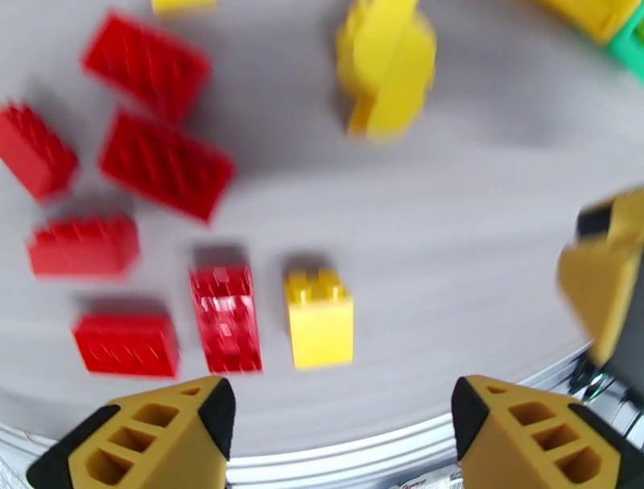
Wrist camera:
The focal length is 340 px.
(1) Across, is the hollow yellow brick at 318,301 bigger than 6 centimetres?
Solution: nope
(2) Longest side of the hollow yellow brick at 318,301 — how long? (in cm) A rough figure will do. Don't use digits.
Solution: five centimetres
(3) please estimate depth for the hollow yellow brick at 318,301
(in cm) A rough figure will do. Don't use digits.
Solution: sixteen centimetres
